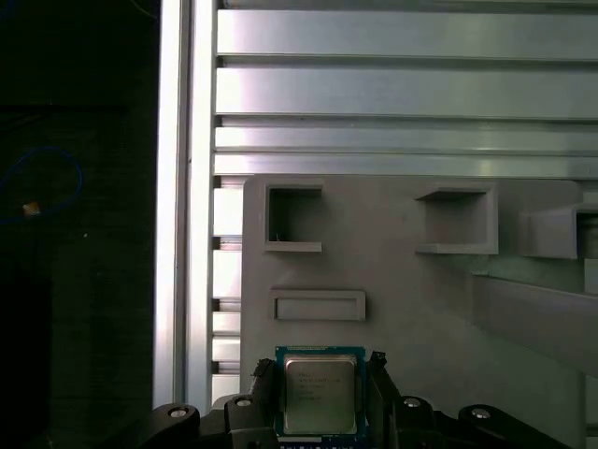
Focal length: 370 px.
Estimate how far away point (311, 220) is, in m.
0.237
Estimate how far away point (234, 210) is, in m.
0.243
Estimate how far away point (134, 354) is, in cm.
108.6
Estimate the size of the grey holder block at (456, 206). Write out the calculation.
Physical span ≈ 3.8 cm
Edges: (456, 182), (456, 253)
Apparent span = 253 − 182 = 71 px
